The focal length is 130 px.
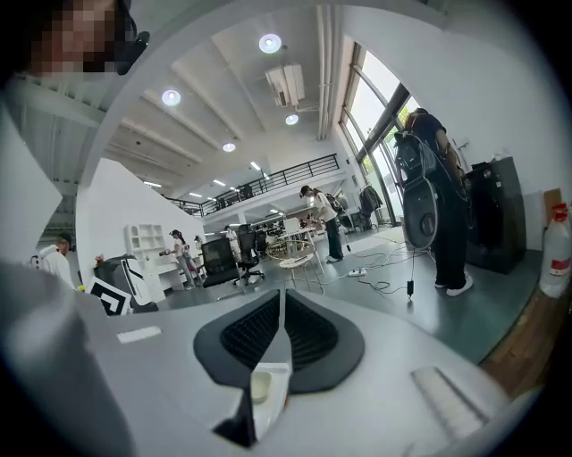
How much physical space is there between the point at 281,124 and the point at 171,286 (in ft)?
24.14

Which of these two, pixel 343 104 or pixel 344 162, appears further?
pixel 344 162

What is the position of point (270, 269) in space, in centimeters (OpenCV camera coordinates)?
(-29.7, 112.2, 316.9)

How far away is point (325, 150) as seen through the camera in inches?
217.83

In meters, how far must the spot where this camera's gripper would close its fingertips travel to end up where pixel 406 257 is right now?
2.11

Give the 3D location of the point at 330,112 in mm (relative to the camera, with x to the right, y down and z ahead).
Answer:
(1767, -4089, 4046)

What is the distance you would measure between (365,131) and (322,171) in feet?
8.00

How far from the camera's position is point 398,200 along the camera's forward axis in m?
2.88

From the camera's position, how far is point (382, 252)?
190.1 cm

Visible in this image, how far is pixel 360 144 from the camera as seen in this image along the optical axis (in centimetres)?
386.0

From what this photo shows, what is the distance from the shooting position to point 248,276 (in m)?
2.62

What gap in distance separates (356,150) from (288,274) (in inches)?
188.67

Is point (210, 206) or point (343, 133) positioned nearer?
point (343, 133)

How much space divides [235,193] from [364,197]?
5.76 metres

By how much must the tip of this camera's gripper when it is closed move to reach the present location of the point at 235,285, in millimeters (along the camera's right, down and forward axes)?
(-953, 1221, 2429)

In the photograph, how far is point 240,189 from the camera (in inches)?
258.49

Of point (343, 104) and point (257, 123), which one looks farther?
point (257, 123)

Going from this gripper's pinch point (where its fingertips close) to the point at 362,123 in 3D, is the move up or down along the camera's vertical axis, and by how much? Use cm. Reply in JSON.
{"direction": "up", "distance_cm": 310.0}

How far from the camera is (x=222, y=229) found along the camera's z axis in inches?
283.44

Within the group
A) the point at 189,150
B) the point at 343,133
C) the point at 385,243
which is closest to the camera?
the point at 385,243

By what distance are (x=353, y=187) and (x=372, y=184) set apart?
0.91 metres

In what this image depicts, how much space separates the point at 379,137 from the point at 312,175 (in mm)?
3099

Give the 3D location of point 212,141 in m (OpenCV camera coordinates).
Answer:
(-3.209, -3.726, 5.225)

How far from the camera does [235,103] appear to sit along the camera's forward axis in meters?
3.88

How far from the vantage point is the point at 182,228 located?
3806 millimetres

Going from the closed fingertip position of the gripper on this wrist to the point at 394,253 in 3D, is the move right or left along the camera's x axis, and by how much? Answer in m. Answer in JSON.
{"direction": "right", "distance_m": 1.704}

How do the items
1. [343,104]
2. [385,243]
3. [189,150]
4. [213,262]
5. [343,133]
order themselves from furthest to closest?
[189,150] → [343,133] → [343,104] → [385,243] → [213,262]
